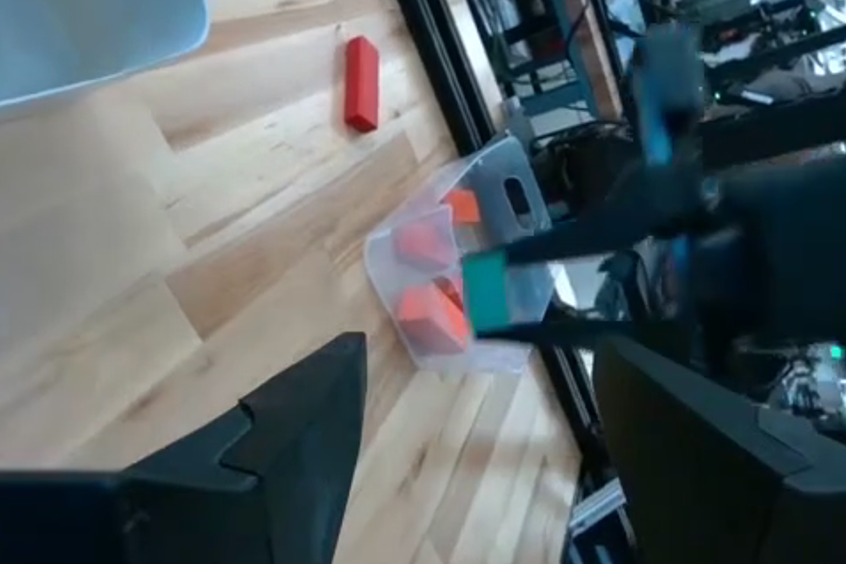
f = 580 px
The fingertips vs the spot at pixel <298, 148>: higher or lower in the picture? lower
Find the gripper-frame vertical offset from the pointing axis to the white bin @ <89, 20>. up: 70 mm
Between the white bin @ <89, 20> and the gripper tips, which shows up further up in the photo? the white bin @ <89, 20>
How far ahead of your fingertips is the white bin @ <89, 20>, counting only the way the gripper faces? around 174 mm
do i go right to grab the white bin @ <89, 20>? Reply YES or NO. NO
